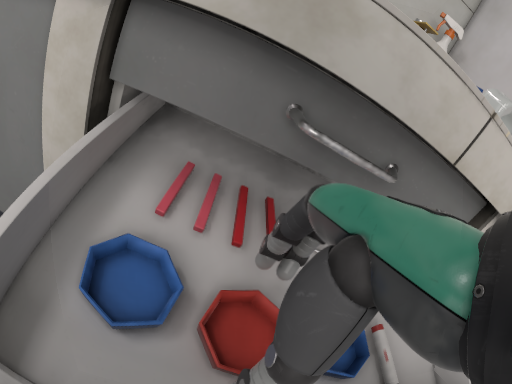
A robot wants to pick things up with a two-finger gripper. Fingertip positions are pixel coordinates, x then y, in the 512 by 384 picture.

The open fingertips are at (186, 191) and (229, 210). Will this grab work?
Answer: Yes

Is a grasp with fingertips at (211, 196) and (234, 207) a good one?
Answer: No

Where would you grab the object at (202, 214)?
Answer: [[195, 196], [220, 207]]

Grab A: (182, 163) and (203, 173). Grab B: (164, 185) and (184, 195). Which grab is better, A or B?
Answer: B

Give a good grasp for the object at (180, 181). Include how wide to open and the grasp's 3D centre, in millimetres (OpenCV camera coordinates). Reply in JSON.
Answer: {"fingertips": [[163, 182], [188, 194]], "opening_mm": 35, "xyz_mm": [-101, -5, 323]}

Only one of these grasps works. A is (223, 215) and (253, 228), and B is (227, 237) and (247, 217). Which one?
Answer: A

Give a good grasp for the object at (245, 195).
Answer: [[227, 209], [251, 219]]

